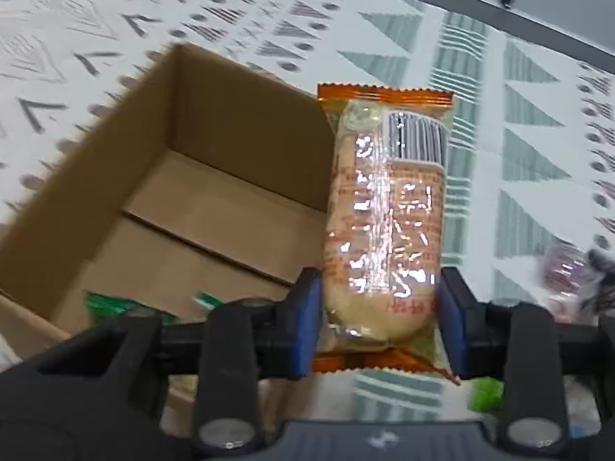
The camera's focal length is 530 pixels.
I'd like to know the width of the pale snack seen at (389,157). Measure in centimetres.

3.3 centimetres.

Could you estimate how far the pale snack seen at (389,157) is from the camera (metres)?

0.160 metres.

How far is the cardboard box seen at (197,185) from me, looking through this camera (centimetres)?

35.1 centimetres.

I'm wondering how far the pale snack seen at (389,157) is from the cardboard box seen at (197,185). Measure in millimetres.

233 millimetres.

